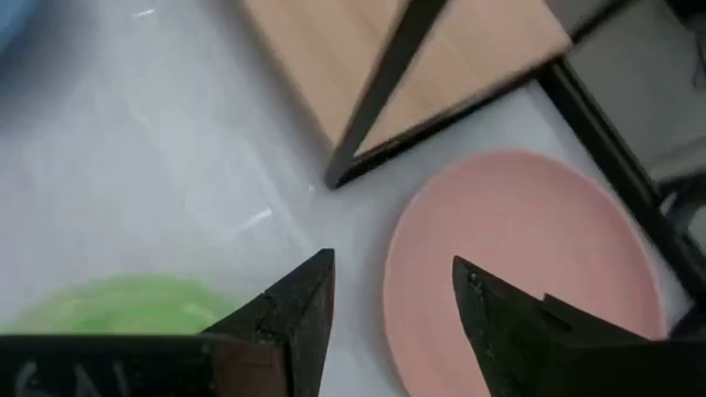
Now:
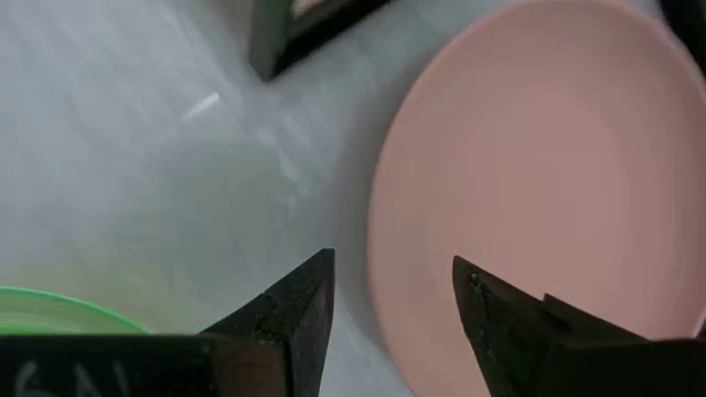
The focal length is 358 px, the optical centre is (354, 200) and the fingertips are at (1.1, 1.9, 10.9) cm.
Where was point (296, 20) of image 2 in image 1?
[354, 159]
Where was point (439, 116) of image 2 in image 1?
[436, 217]
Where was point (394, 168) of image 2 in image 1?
[406, 248]
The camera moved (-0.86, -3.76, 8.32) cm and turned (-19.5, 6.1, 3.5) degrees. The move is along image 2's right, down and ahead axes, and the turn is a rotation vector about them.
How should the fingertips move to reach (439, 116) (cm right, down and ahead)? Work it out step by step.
Same point in image 1: (436, 217)
Lens distortion: small
Corrected for the turn = (436, 217) rotated by (19.5, -6.1, -3.5) degrees = (396, 89)
Parallax in x = 396 - 439 = -43 px
Pixels from centre = 396 - 354 = 42 px
Depth = (focal length * move right - pixels from centre * move ahead) / parallax = (358 * (-0.86) - 42 * 8.32) / (-43) = (-307.88 - 349.44) / (-43) = -657.32 / (-43) = 15.3 cm
Right of the camera = (x - centre x) * depth / focal length = (439 - 354) * 15.3 / 358 = 3.6 cm
Down from the camera = (y - centre y) * depth / focal length = (116 - 200) * 15.3 / 358 = -3.6 cm
From the fingertips = (right, down, depth) - fingertips = (3.6, -3.6, 15.3) - (1.1, 1.9, 10.9) = (2.5, -5.5, 4.4) cm
Between the fingers? no
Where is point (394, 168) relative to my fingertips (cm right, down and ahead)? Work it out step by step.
Same point in image 1: (406, 248)
Lens distortion: small
Corrected for the turn = (406, 248) rotated by (19.5, -6.1, -3.5) degrees = (367, 123)
Parallax in y = 123 - 168 = -45 px
Pixels from centre = 123 - 200 = -77 px
Depth = (focal length * move down - pixels from centre * move ahead) / parallax = (358 * (-3.76) - (-77) * 8.32) / (-45) = (-1346.08 - (-640.64)) / (-45) = -705.44 / (-45) = 15.7 cm
Right of the camera = (x - centre x) * depth / focal length = (394 - 354) * 15.7 / 358 = 1.8 cm
Down from the camera = (y - centre y) * depth / focal length = (168 - 200) * 15.7 / 358 = -1.4 cm
From the fingertips = (right, down, depth) - fingertips = (1.8, -1.4, 15.7) - (1.1, 1.9, 10.9) = (0.7, -3.3, 4.8) cm
Between the fingers? no
